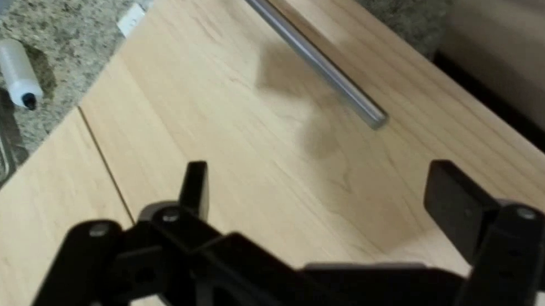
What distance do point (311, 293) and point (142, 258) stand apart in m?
0.053

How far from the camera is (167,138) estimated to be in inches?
14.09

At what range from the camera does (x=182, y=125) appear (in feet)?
1.161

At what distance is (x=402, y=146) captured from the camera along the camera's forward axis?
0.276 metres

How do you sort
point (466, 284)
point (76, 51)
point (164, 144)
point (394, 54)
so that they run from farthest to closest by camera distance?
point (76, 51) → point (164, 144) → point (394, 54) → point (466, 284)

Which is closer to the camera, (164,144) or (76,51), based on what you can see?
(164,144)

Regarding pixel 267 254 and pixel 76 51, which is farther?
pixel 76 51

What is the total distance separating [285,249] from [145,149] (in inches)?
6.33

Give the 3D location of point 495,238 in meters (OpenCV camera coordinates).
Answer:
(0.054, 0.021, 0.104)

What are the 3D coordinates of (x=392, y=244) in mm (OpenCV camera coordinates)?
(76, 58, 267)

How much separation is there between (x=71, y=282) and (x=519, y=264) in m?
0.097

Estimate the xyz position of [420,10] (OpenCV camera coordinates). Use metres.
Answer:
(0.224, -0.218, 0.627)

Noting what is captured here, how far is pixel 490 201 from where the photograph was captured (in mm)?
133

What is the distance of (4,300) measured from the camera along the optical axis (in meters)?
0.402

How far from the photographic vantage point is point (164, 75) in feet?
1.230

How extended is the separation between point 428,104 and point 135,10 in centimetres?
79.3

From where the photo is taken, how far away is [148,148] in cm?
36.4

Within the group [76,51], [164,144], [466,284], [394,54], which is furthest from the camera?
[76,51]

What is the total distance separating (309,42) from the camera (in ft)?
1.008

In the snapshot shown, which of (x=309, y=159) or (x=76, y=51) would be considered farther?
(x=76, y=51)

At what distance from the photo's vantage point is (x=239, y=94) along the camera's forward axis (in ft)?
1.102

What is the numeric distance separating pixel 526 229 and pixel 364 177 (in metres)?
0.168

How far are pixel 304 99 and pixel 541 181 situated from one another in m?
0.156
